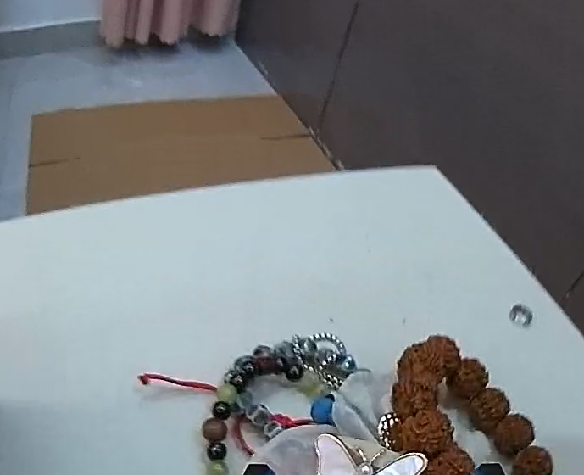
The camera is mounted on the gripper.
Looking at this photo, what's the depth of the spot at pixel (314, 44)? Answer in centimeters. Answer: About 122.5 cm.
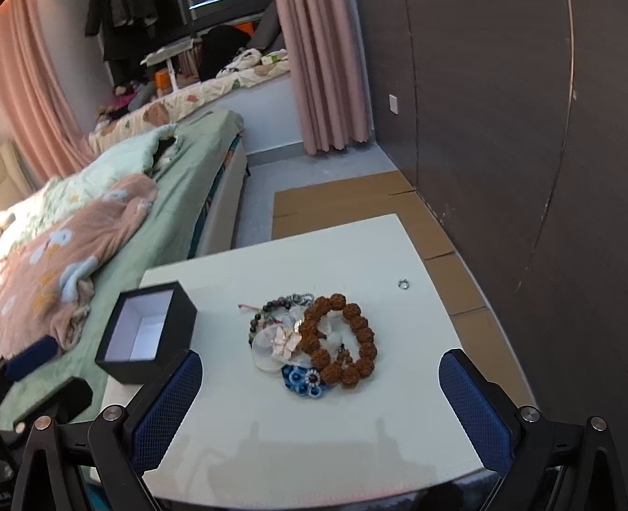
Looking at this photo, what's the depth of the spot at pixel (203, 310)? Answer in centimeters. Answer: About 36.3 cm.
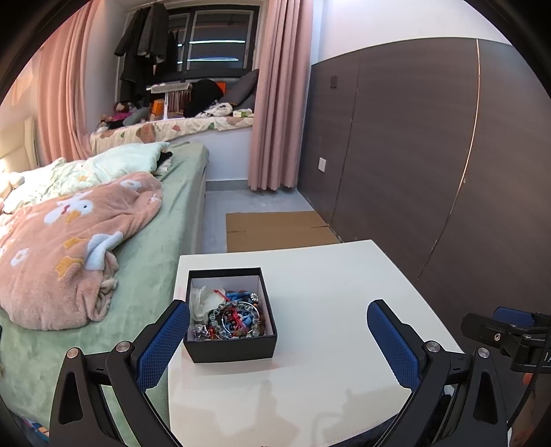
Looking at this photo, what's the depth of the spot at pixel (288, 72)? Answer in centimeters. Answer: About 120.6 cm.
